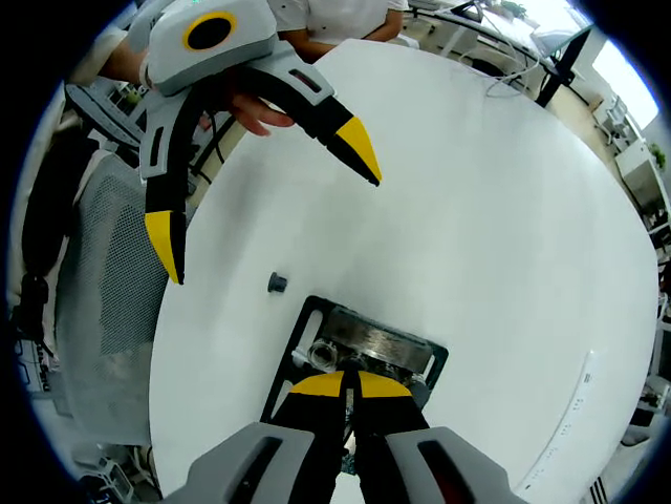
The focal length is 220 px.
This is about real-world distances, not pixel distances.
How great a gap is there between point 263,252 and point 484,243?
0.227 m

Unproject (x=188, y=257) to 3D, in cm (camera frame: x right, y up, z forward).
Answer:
(-19.0, 1.0, 22.0)

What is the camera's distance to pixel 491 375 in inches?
6.76

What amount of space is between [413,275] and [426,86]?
0.980 ft

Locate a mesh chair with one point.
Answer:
(101,273)

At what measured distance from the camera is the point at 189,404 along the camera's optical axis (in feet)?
0.614

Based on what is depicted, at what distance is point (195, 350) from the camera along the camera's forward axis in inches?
7.85

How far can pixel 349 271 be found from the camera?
0.665ft

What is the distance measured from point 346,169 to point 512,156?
23.2 centimetres

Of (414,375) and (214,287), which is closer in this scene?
(414,375)

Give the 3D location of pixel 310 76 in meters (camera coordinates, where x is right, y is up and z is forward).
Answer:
(-0.023, 0.128, 0.108)

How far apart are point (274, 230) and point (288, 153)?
0.321 feet

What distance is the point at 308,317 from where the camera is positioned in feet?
0.631

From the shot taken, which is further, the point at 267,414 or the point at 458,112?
the point at 458,112

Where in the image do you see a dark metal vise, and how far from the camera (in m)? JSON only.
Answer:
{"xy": [362, 348], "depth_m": 0.144}

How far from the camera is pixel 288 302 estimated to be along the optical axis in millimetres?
201

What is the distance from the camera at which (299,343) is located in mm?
190

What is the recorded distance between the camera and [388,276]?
19.9 cm

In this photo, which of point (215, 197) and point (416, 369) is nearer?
point (416, 369)
